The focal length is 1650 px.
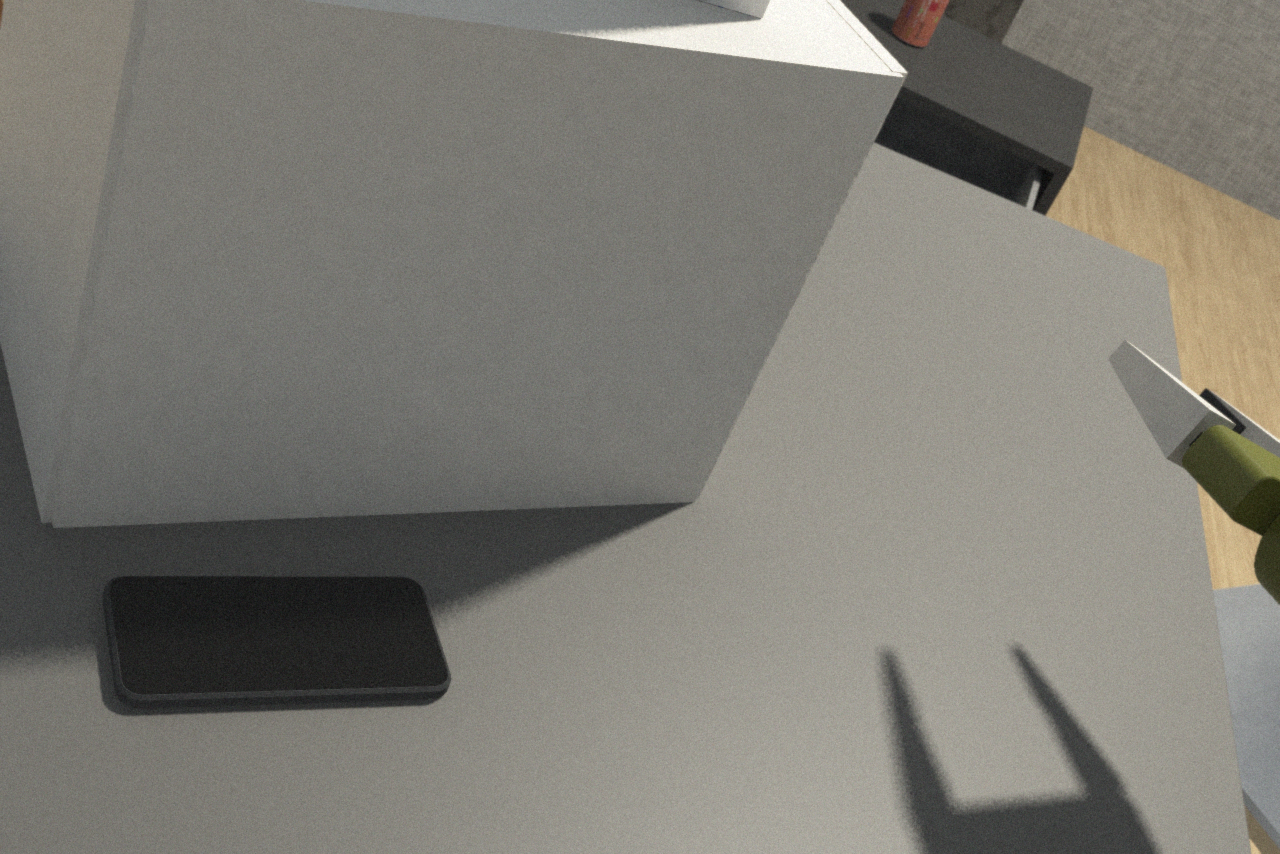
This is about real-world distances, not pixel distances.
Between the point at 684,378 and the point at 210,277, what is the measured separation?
0.257m

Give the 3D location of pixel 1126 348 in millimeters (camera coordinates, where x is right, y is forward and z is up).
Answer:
(249, 844, 40)

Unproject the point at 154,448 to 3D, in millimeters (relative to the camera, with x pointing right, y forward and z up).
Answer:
(-213, 724, -9)

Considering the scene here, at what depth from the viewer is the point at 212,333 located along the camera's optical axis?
694 millimetres

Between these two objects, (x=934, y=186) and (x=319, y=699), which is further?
(x=934, y=186)

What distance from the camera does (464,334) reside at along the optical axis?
29.62 inches

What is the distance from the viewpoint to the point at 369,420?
2.511ft

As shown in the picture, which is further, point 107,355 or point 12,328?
point 12,328

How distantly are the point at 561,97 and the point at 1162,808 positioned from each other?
1.561ft

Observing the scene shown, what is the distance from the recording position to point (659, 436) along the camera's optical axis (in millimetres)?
857

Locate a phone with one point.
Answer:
(271, 640)

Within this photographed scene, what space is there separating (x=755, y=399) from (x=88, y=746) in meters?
0.479

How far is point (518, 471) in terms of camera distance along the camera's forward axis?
83.1 centimetres

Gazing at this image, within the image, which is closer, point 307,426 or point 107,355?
point 107,355

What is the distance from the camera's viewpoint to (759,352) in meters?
0.844

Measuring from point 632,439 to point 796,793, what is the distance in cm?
20.0

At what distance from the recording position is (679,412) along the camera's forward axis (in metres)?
0.850

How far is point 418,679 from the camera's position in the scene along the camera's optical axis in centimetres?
72.7
